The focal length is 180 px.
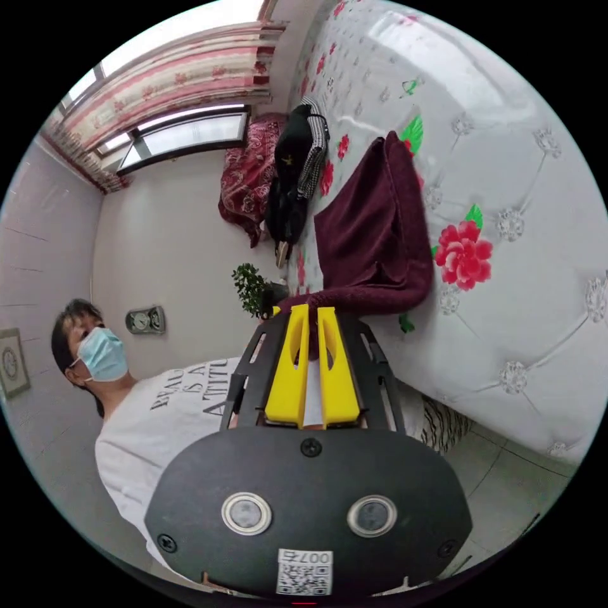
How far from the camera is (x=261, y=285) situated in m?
1.412

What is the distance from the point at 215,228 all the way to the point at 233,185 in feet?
1.795

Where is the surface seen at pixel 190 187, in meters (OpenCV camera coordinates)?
(-1.334, -1.424, 1.523)

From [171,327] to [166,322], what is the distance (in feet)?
0.276

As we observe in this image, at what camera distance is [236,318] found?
1785 mm

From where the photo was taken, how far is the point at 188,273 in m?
1.637

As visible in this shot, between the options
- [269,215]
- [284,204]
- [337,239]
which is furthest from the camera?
[269,215]

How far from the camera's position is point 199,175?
1530mm

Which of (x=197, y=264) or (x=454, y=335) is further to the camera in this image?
(x=197, y=264)

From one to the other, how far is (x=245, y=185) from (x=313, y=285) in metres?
1.183

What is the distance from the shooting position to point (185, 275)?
1.629m

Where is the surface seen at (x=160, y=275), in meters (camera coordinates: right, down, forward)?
(-1.591, -0.379, 1.550)

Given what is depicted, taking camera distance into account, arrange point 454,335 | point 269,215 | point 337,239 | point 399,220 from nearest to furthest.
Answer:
point 454,335 < point 399,220 < point 337,239 < point 269,215

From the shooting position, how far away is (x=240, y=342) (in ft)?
5.936

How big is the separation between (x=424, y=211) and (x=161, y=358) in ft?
8.028

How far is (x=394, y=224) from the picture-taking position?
0.789ft

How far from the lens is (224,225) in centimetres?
168.2

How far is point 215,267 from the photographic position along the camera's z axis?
1701 millimetres

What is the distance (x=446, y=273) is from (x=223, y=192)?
1823 millimetres

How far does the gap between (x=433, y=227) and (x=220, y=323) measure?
1.920 meters

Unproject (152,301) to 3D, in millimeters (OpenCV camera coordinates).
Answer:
(-1712, -96, 1552)

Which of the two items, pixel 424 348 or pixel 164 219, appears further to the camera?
pixel 164 219

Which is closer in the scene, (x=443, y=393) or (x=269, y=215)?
(x=443, y=393)
